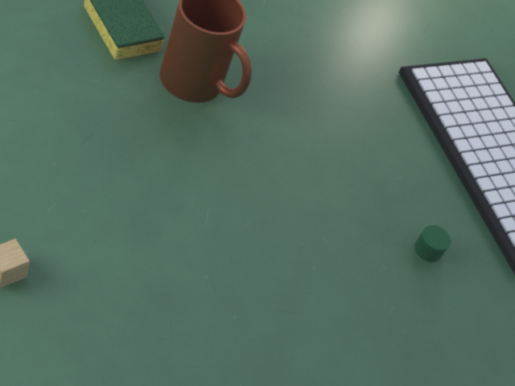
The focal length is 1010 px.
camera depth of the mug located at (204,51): 1.063 m
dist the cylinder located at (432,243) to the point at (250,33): 0.349 m
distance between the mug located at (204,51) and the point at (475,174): 0.342 m
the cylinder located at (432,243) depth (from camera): 1.063 m
